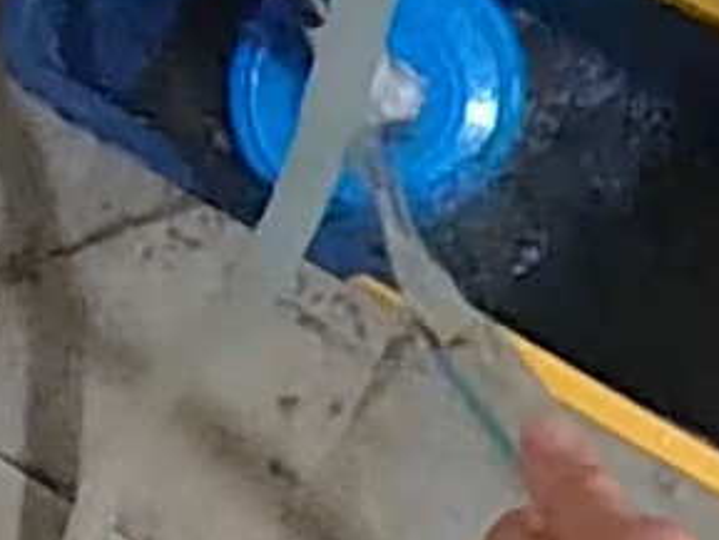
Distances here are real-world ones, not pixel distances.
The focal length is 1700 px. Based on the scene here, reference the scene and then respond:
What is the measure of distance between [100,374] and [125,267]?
0.07 meters

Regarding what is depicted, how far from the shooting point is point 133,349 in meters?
0.92

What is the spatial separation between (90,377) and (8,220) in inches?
4.13

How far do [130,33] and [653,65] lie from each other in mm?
279

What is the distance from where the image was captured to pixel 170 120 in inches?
34.41

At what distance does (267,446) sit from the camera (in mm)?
935

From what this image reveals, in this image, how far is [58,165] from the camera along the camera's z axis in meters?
0.95

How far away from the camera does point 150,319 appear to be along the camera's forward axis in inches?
36.30

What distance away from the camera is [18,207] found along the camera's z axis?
3.144 ft

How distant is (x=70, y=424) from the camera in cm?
94.6

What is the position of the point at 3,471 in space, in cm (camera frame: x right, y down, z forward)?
(-19.2, 10.9, 94.3)

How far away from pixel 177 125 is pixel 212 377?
0.467 feet

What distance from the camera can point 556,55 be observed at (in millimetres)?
904

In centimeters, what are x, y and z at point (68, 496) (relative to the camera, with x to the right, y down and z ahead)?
(-15.7, 12.2, 94.1)

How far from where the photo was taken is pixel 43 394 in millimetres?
948

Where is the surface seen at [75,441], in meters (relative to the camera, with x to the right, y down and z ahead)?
(-0.153, 0.093, 0.938)

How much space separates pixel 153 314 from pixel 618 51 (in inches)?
11.31

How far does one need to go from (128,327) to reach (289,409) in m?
0.10
